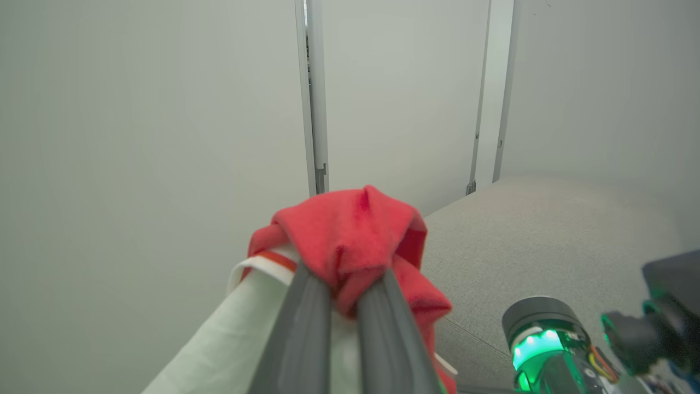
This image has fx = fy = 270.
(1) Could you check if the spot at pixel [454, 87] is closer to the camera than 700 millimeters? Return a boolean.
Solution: false
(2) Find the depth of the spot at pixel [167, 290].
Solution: 553 millimeters
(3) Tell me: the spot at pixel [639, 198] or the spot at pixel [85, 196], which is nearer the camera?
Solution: the spot at pixel [85, 196]
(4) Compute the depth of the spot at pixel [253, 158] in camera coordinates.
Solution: 631 millimeters
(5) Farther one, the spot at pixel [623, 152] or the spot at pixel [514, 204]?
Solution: the spot at pixel [623, 152]
